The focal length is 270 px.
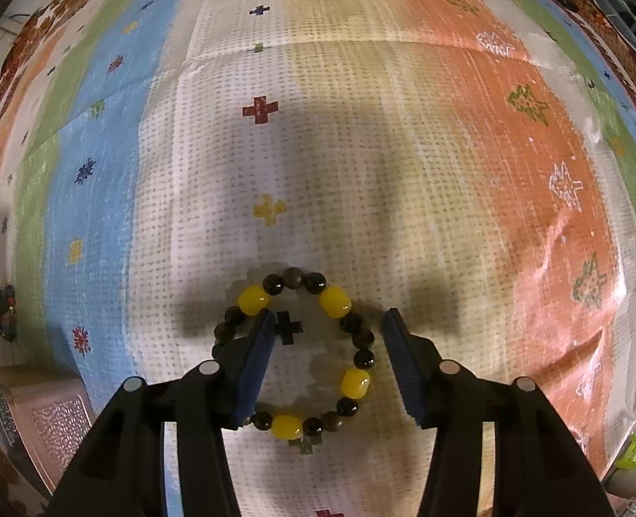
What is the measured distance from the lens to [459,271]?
0.392 ft

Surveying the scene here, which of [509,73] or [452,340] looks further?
[509,73]

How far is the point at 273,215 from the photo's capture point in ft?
0.423

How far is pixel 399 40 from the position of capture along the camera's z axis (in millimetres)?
140

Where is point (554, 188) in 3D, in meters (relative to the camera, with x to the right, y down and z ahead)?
(0.155, -0.045, 0.122)

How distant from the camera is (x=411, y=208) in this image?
0.415ft

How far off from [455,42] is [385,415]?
0.256 meters

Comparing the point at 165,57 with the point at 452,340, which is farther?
the point at 165,57

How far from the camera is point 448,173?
0.128 metres

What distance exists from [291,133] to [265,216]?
4.8 cm

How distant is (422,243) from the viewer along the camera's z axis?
12.4 cm

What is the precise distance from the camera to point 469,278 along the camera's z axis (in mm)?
118

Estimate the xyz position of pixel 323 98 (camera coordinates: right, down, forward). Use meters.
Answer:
(0.002, -0.091, 0.135)

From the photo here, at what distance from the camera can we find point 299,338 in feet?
0.397

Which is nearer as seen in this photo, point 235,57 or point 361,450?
point 361,450

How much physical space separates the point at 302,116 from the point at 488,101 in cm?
12.6

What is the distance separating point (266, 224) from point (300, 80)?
3.63 inches

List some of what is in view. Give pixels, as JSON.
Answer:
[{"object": "pink patterned box", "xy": [53, 419]}]
